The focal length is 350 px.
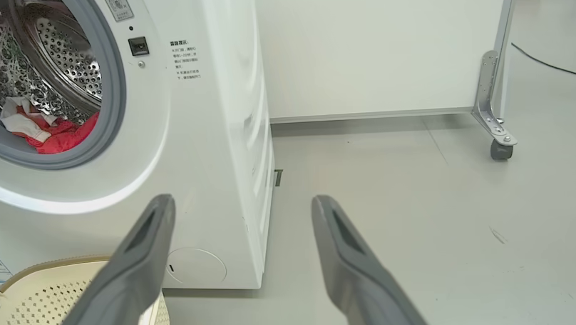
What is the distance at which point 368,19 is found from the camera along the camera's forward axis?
97.5 cm

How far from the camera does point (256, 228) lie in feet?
2.004

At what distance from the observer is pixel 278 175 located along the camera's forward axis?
3.357 feet

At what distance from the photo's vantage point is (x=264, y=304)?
0.642 metres

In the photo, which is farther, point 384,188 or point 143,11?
point 384,188

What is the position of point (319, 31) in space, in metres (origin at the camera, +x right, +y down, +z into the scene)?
(0.077, -0.339, 0.985)

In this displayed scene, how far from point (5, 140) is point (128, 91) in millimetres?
262

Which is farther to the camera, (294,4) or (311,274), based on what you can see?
(294,4)

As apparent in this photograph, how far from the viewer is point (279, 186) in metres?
0.971

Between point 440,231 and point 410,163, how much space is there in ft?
0.914

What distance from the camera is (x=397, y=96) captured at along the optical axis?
1.093 metres

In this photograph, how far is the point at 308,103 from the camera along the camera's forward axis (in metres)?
1.097

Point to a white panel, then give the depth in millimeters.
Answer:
(378, 16), 972 millimeters

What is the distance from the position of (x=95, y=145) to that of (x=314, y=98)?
714 mm

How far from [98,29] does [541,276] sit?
32.12 inches

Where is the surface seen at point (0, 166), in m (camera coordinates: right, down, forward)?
(-0.478, 0.003, 0.519)

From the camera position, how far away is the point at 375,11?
0.966 m
